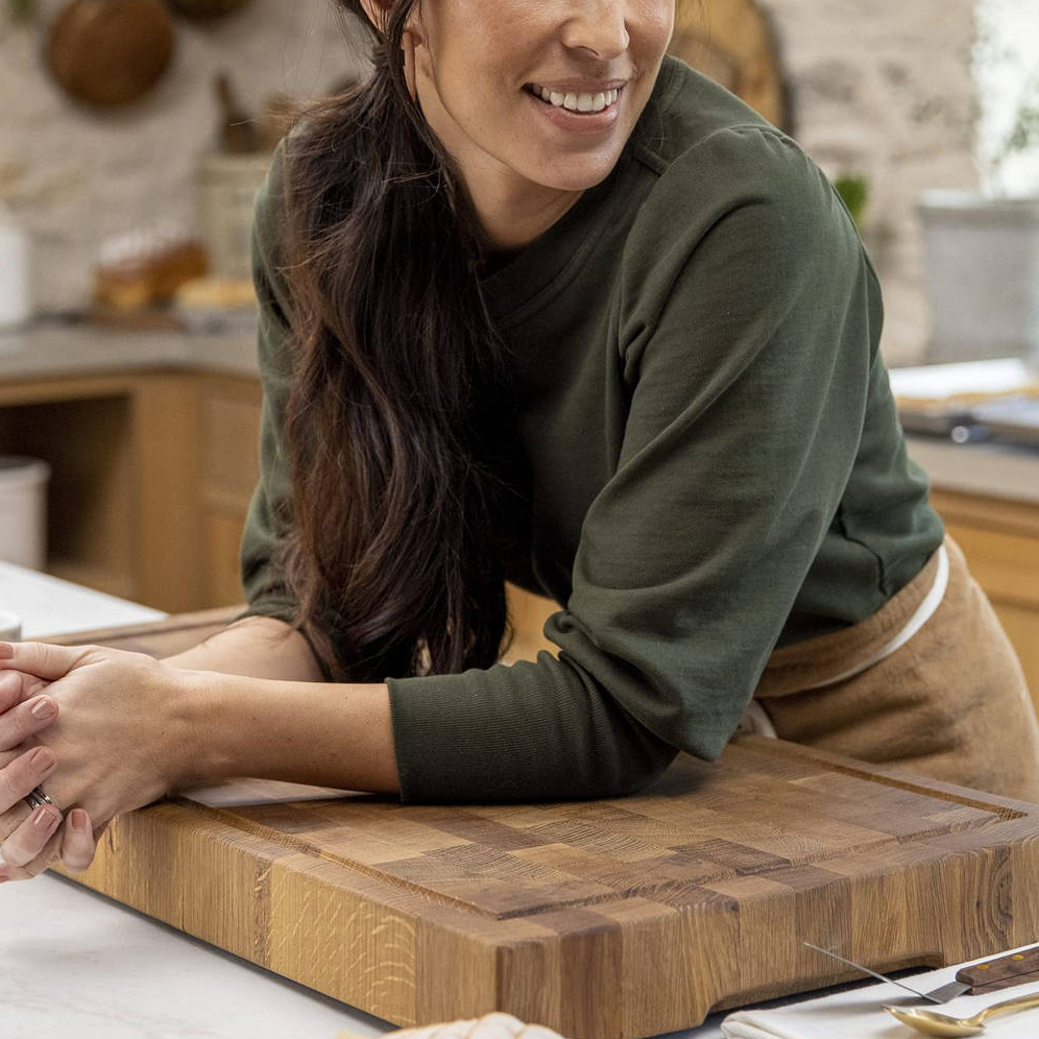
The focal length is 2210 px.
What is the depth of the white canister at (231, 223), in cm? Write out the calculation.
Edges: (239, 154), (216, 276)
Actual span ~ 26.6 cm
Span in pixels = sqrt((239 - 216)**2 + (276 - 154)**2) = 124 px
Distance from the camera = focal length * actual span / span in pixels = 2210 * 26.6 / 124 = 474.1 cm
